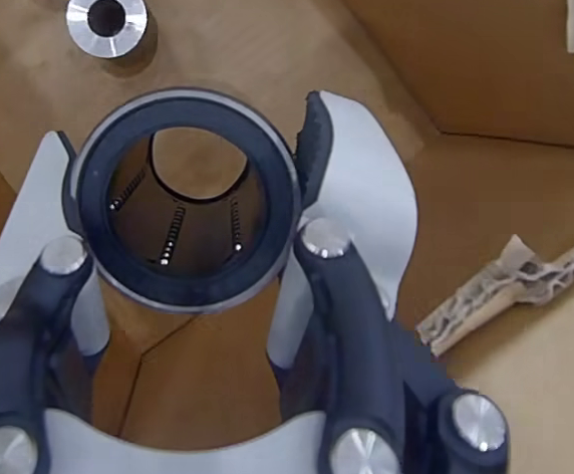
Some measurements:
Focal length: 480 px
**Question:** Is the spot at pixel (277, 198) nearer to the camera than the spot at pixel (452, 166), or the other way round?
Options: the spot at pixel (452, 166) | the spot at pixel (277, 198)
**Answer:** the spot at pixel (277, 198)

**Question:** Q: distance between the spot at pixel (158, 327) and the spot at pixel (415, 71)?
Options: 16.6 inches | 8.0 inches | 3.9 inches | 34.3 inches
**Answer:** 8.0 inches

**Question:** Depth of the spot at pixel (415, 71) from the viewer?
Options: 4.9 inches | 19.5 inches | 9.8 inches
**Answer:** 9.8 inches

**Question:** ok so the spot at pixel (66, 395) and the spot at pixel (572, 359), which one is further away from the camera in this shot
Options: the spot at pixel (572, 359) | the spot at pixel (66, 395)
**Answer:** the spot at pixel (572, 359)

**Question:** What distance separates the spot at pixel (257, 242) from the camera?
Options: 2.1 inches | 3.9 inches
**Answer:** 3.9 inches

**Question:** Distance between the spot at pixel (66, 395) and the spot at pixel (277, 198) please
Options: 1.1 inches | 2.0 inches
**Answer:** 2.0 inches

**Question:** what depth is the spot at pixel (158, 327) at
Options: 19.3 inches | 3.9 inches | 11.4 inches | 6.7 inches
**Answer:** 11.4 inches

